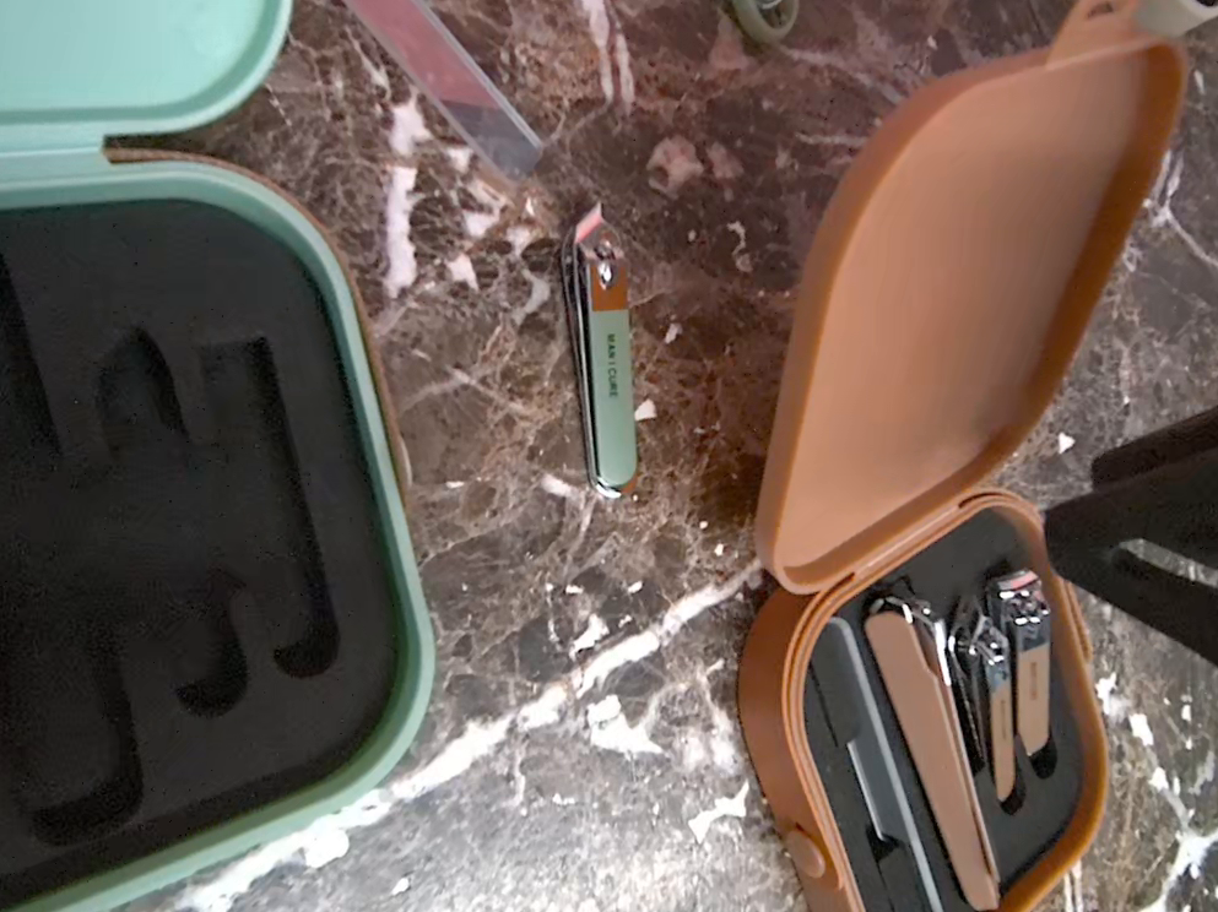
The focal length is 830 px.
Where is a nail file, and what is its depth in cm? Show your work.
Location: (903, 627)
Edges: (896, 597), (963, 893)
Size in pixels = sqrt((963 - 896)^2 + (893 - 597)^2) = 303 px
Physical size: about 8.0 cm
Depth = focal length * physical size / size in pixels = 830 * 8.0 / 303 = 21.9 cm
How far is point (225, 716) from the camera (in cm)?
14.3
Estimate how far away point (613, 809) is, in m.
0.192
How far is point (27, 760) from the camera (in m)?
0.131
